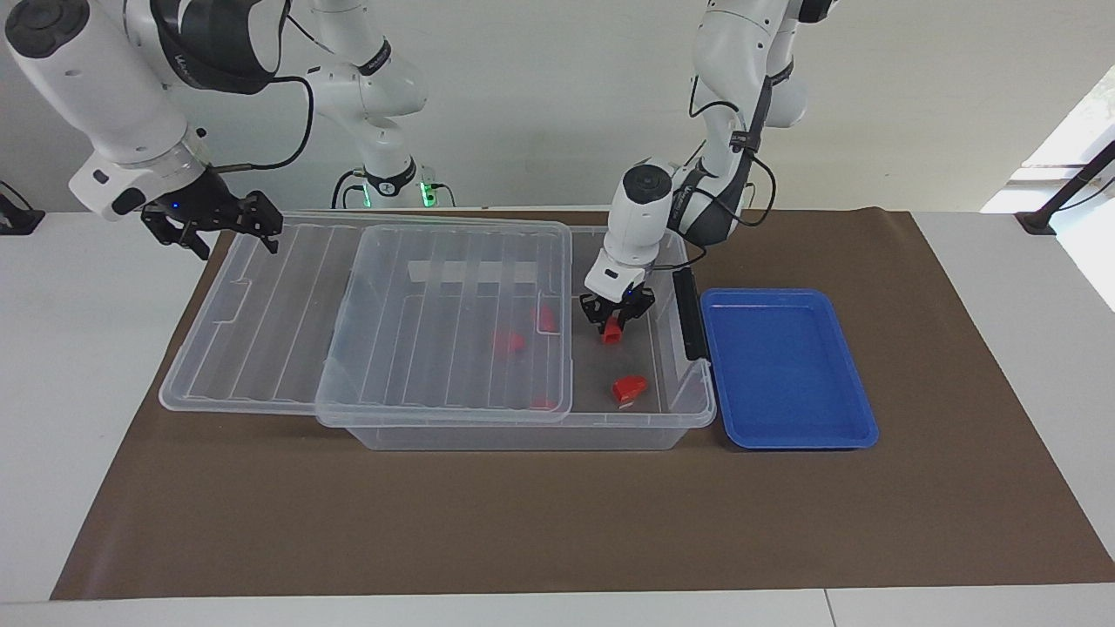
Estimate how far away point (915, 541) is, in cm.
83.9
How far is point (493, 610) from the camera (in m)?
0.769
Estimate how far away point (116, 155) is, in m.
0.528
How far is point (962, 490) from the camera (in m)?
0.886
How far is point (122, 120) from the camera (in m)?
0.501
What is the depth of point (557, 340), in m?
0.827
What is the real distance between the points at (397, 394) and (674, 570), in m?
0.488
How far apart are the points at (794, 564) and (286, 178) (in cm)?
193.3
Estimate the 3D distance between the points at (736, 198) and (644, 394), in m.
0.377
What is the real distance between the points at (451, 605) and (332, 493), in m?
0.263
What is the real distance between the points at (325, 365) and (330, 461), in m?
0.198
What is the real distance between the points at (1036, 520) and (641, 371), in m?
0.671
